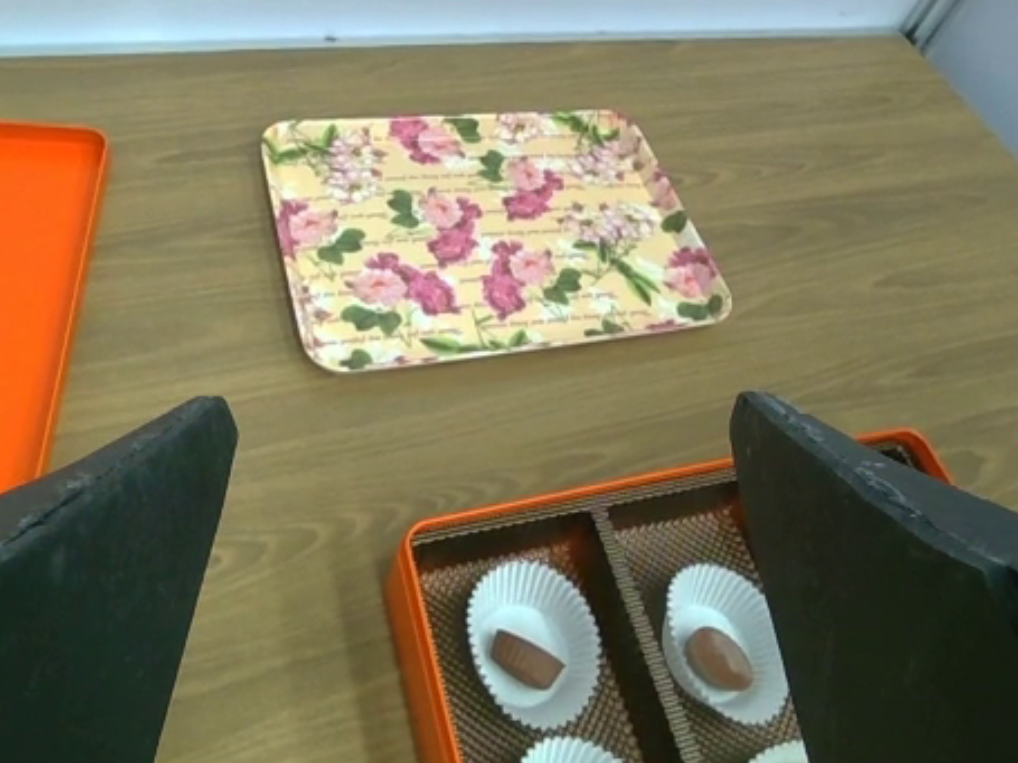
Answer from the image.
Scanned at equal distance, which of the floral tray located at (x=444, y=238) or the white pleated paper cup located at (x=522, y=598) would fill more pixels of a time-of-flight sensor's image?
Options: the white pleated paper cup | the floral tray
the floral tray
If only a small patch of counter is free, is the white pleated paper cup the better one to put there rather than the floral tray located at (x=444, y=238)?
Options: yes | no
yes
